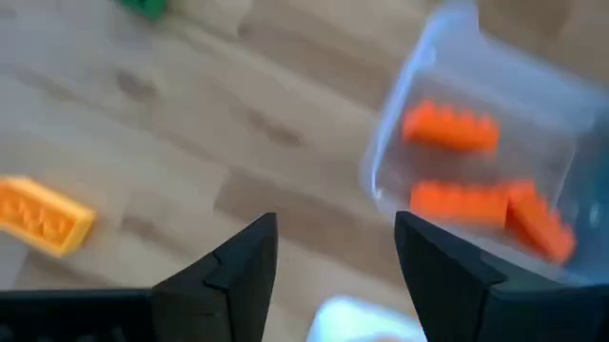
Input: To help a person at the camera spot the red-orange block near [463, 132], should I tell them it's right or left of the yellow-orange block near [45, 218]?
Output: right
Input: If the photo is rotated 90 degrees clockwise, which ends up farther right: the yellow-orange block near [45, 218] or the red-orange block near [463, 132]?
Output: the red-orange block
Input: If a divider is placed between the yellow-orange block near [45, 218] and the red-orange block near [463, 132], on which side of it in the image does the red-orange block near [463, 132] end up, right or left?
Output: right
